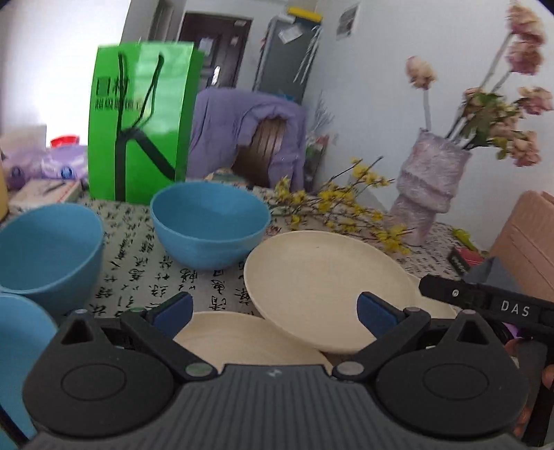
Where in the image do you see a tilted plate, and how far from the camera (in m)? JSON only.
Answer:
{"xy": [325, 280], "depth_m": 0.323}

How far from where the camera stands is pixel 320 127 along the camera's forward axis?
208.9cm

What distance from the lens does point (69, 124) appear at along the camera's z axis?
6.302 ft

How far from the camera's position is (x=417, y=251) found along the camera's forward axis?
1.637ft

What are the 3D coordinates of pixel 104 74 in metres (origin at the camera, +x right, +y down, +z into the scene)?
(-0.269, -0.244, 0.283)

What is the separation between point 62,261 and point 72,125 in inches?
110.04

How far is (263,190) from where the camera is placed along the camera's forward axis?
560 mm

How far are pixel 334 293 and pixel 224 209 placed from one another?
19.3 centimetres

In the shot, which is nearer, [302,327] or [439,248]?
[302,327]

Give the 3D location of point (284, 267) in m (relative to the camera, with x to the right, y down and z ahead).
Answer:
(0.011, 0.045, 0.321)

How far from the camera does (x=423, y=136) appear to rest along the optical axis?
43.9cm

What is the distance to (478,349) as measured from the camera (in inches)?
2.12

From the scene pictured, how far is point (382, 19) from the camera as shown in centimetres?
116.4

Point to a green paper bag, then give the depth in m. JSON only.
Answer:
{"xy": [139, 118], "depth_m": 0.333}

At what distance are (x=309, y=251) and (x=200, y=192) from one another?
0.576ft

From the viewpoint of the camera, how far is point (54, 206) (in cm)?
22.6

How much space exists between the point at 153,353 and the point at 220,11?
4978 mm

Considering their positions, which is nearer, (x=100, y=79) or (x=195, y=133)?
(x=100, y=79)
